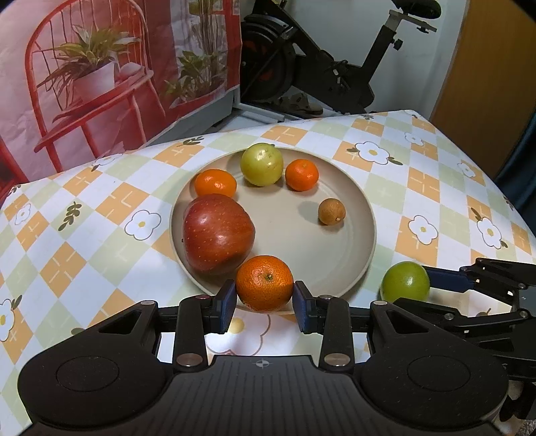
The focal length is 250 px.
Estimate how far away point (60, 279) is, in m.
0.207
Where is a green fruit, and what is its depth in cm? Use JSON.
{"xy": [261, 164], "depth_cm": 25.7}
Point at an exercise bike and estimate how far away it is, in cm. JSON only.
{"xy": [272, 67], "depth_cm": 106.1}
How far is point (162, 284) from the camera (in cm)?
21.5
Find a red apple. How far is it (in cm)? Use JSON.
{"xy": [218, 230], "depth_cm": 18.1}
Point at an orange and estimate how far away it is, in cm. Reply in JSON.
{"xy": [265, 282], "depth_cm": 14.5}
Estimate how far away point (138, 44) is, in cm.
55.7
